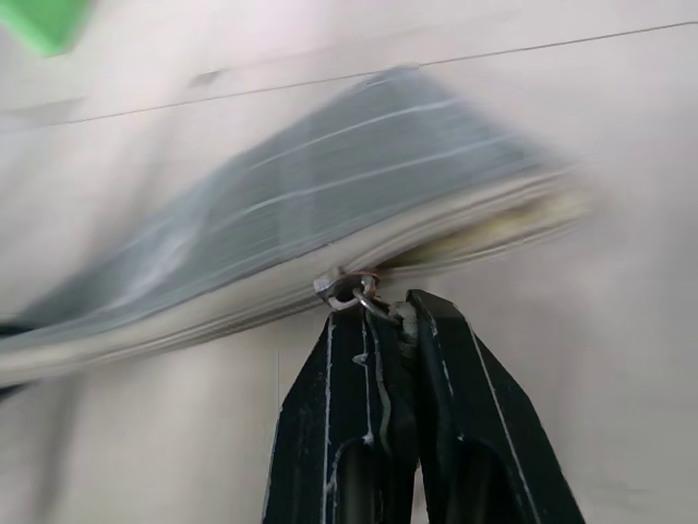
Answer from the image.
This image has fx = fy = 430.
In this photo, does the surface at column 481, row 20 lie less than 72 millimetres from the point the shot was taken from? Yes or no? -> no
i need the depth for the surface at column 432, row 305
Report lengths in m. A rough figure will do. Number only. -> 0.08
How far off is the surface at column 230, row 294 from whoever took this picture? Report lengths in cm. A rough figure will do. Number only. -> 10
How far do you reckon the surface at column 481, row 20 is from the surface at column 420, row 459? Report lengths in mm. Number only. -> 173
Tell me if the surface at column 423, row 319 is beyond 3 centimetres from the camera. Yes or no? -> yes
